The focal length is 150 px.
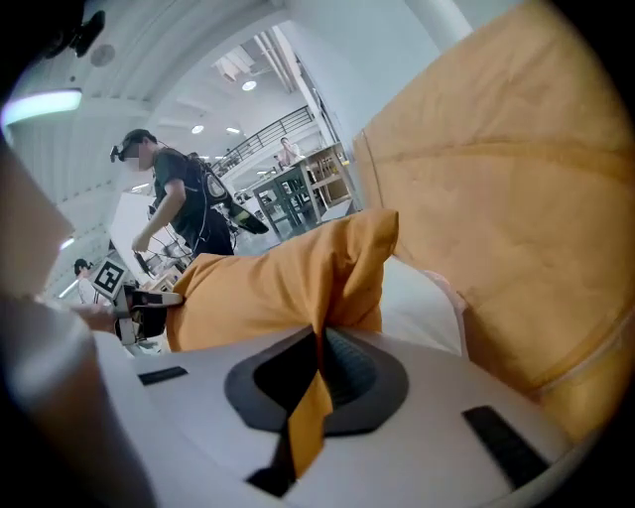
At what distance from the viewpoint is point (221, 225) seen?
2.803ft

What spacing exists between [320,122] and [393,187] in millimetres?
5454

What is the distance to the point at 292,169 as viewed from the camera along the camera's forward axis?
1.799 metres

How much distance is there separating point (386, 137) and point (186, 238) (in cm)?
127.8

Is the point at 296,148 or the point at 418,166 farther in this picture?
the point at 296,148

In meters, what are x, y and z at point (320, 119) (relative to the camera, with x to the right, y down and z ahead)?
(0.072, -4.634, 4.257)

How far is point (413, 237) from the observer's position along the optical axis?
2.508 ft

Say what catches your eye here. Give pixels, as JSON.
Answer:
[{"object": "pillow", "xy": [289, 282]}]

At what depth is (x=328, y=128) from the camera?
4.384 meters

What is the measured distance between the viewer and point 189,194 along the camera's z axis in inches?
26.72

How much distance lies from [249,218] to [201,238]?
384mm

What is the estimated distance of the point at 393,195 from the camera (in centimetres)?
83.7

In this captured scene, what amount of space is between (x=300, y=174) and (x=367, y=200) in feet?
3.360

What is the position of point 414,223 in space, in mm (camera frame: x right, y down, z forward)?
(504, -145, 706)

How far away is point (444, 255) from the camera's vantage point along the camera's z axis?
514 mm

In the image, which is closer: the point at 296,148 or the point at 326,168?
the point at 326,168

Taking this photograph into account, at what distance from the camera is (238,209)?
0.987 meters
